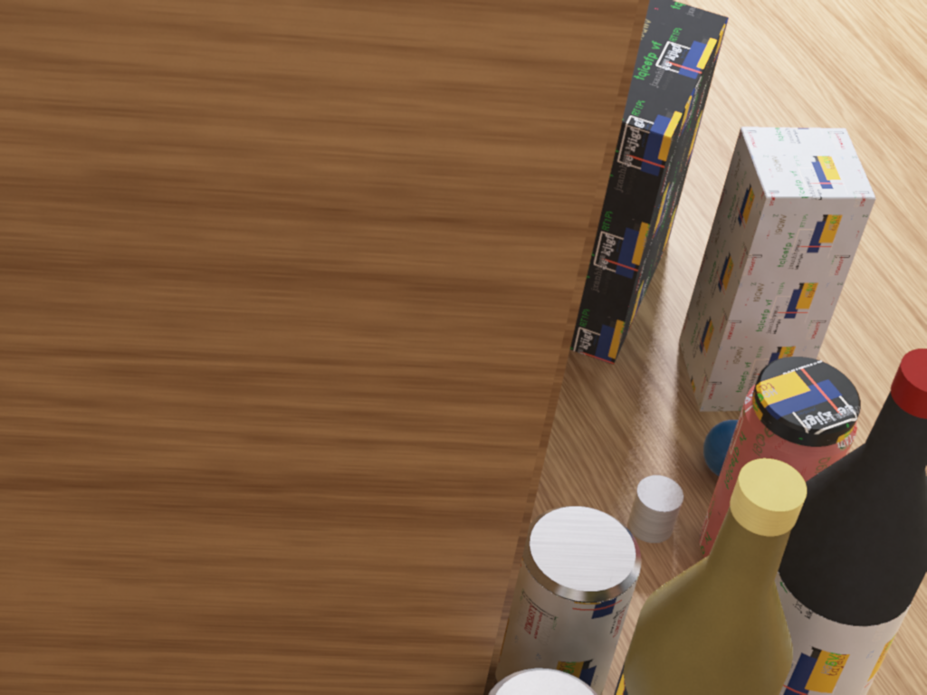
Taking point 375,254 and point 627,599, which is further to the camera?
point 627,599

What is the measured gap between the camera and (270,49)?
0.631 metres

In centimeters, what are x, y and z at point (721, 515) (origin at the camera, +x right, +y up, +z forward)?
(15.8, -10.3, 109.0)

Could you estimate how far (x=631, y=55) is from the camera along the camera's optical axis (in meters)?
0.644

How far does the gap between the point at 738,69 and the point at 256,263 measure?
34.99 inches

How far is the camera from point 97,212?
2.237 ft

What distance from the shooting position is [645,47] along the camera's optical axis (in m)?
1.164

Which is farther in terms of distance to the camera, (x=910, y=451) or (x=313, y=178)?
(x=910, y=451)

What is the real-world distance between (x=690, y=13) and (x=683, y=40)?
0.109ft

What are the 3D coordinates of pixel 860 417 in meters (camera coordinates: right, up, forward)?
(0.275, -0.049, 1.235)

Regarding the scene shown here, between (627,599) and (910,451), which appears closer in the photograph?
(910,451)

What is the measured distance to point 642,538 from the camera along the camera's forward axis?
1134mm

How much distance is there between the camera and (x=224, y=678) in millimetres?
908

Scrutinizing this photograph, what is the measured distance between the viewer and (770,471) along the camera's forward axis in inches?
30.68

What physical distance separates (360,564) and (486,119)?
0.890 feet

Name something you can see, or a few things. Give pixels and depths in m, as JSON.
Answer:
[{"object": "box", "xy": [773, 258], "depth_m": 1.122}, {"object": "cylinder", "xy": [655, 509], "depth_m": 1.112}]

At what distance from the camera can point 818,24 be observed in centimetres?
157.2

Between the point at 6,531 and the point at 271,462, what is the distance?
0.131m
